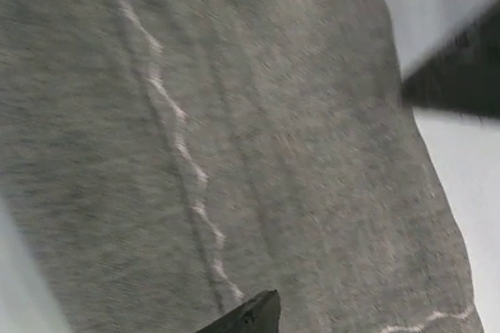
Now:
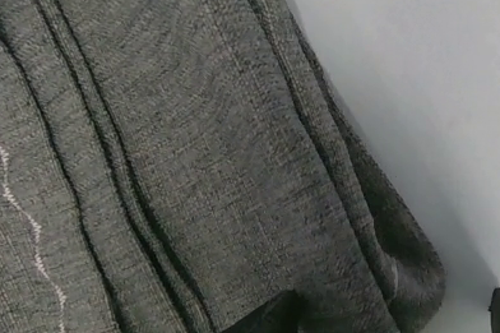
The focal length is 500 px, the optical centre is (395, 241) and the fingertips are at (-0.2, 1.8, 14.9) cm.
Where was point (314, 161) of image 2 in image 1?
[411, 184]
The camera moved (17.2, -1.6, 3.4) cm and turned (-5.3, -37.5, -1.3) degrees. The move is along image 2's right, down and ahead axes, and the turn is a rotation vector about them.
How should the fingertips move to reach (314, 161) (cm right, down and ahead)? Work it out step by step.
In image 1: (411, 184)
Lens distortion: small
With the camera's turn undone = (411, 184) rotated by (5.3, 37.5, 1.3) degrees = (812, 115)
Shift in x = 812 − 314 = 498 px
Pixels from centre = 812 − 395 = 417 px
Depth = (focal length × move right − pixels from centre × move ahead) / shift = (500 × 17.2 − 417 × 3.4) / 498 = (8600 − 1417.8) / 498 = 7182.2 / 498 = 14.4 cm
Right of the camera = (x − centre x) × depth / focal length = (314 − 395) × 14.4 / 500 = -2.3 cm
Down from the camera = (y − centre y) × depth / focal length = (161 − 241) × 14.4 / 500 = -2.3 cm
From the fingertips = (right, down, depth) − fingertips = (-2.3, -2.3, 14.4) − (-0.2, 1.8, 14.9) = (-2.1, -4.1, -0.5) cm
Would closing now pinch that exact spot? no
